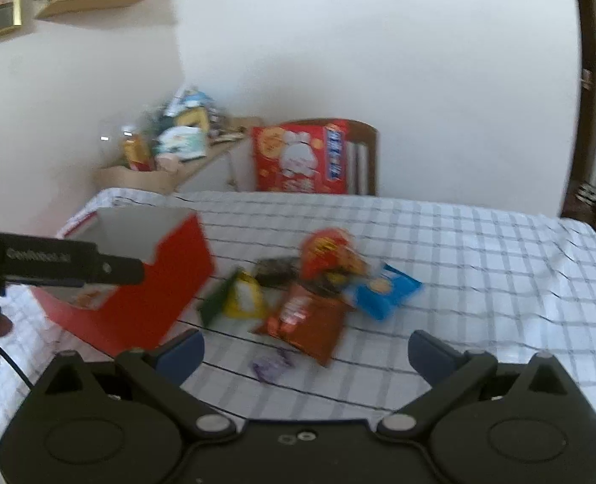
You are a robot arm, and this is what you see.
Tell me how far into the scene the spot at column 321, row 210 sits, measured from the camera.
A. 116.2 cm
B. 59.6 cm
B. 59.6 cm
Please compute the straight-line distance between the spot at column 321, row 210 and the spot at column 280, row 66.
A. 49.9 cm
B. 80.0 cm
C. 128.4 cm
B. 80.0 cm
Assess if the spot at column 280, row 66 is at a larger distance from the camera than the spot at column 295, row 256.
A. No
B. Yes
B. Yes
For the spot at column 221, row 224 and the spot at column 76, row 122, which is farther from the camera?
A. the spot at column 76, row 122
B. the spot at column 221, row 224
A. the spot at column 76, row 122
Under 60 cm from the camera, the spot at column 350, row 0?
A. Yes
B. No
B. No
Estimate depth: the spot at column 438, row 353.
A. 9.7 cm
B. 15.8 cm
A. 9.7 cm
